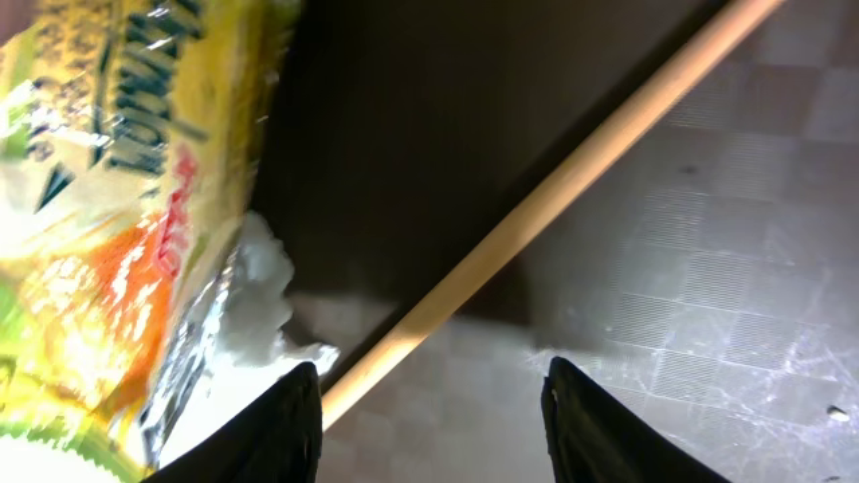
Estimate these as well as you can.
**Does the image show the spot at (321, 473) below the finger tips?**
yes

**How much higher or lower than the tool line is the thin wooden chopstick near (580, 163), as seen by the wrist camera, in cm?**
4.7 up

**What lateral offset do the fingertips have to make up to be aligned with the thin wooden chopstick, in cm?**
3.4 to the right

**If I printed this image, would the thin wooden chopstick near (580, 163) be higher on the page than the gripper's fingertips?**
yes

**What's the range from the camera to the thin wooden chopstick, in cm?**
9.4

